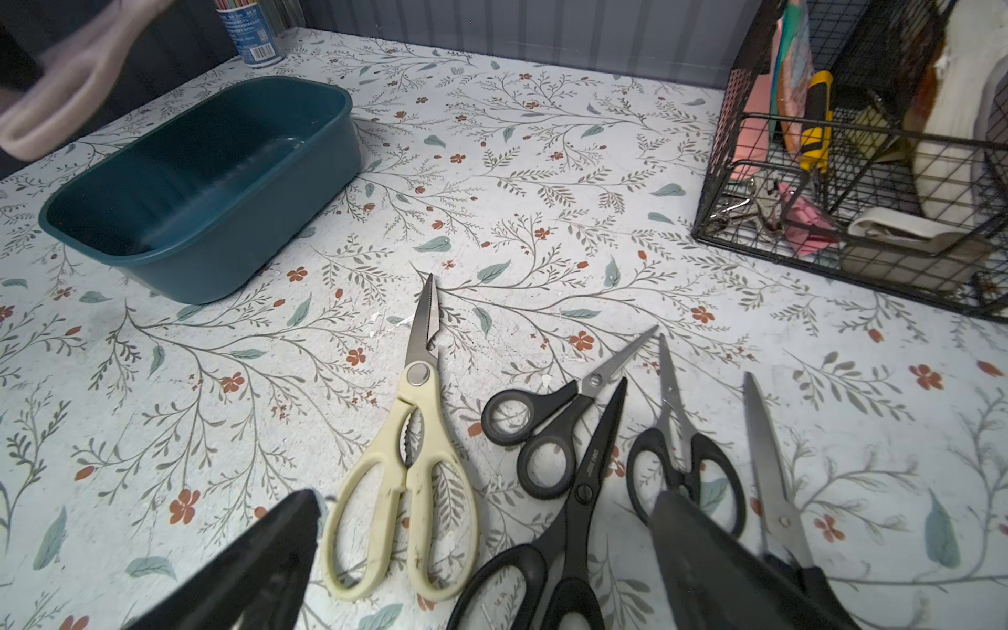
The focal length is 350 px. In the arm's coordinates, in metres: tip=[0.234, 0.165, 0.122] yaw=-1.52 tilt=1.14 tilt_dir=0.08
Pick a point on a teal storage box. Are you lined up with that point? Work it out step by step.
Teal storage box: pixel (190, 206)
Spot straight below the gripper: (504, 557)
Offset right in the image ≈ -0.321 m
Offset up in the image ≈ 0.283 m
Image right, in the arm's axes = (cos(yaw), sin(yaw)) = (cos(-1.52), sin(-1.52)) = (0.051, -0.999)
Image up, in the arm's axes = (-sin(yaw), cos(yaw)) = (0.999, 0.051)
Move = offset right × image right + offset up × image up = -0.321 × (0.051, -0.999) + 0.283 × (0.999, 0.051) = (0.266, 0.335) m
Goal = tip + move = (0.234, 0.165) + (0.266, 0.335) = (0.500, 0.500) m
Distance to move = √(0.266² + 0.335²) = 0.428 m
Lined up (within 0.02 m)? 0.428 ≥ 0.02, so no
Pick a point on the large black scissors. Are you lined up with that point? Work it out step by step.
Large black scissors: pixel (544, 405)
Spot straight below the gripper: (504, 557)
Offset right in the image ≈ 0.026 m
Offset up in the image ≈ 0.074 m
Image right, in the arm's axes = (cos(yaw), sin(yaw)) = (cos(-1.52), sin(-1.52)) = (0.051, -0.999)
Image up, in the arm's axes = (-sin(yaw), cos(yaw)) = (0.999, 0.051)
Move = offset right × image right + offset up × image up = 0.026 × (0.051, -0.999) + 0.074 × (0.999, 0.051) = (0.075, -0.022) m
Goal = tip + move = (0.234, 0.165) + (0.075, -0.022) = (0.309, 0.143) m
Distance to move = √(0.075² + (-0.022)²) = 0.078 m
Lined up (within 0.02 m)? 0.078 ≥ 0.02, so no
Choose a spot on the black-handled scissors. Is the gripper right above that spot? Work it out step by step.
Black-handled scissors: pixel (565, 536)
Spot straight below the gripper: (504, 557)
Offset right in the image ≈ 0.031 m
Offset up in the image ≈ 0.008 m
Image right, in the arm's axes = (cos(yaw), sin(yaw)) = (cos(-1.52), sin(-1.52)) = (0.051, -0.999)
Image up, in the arm's axes = (-sin(yaw), cos(yaw)) = (0.999, 0.051)
Move = offset right × image right + offset up × image up = 0.031 × (0.051, -0.999) + 0.008 × (0.999, 0.051) = (0.010, -0.031) m
Goal = tip + move = (0.234, 0.165) + (0.010, -0.031) = (0.244, 0.134) m
Distance to move = √(0.010² + (-0.031)²) = 0.033 m
Lined up (within 0.02 m)? 0.033 ≥ 0.02, so no
